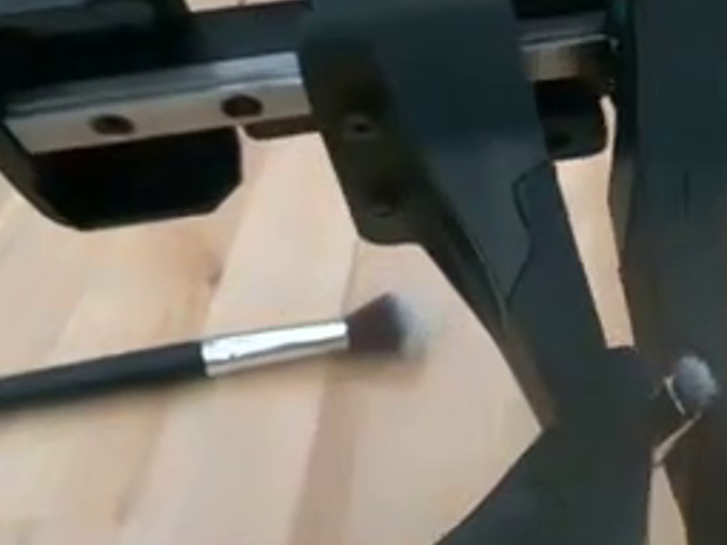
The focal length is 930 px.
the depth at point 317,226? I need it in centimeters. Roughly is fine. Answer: 38 centimetres
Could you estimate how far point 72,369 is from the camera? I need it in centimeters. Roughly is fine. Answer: 32 centimetres
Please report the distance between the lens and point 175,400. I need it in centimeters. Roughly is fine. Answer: 32 centimetres
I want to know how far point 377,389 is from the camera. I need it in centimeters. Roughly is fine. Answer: 31 centimetres
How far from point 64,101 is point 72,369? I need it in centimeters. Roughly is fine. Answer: 18 centimetres
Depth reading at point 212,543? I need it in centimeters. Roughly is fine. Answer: 28 centimetres
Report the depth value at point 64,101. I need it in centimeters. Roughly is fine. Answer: 16 centimetres
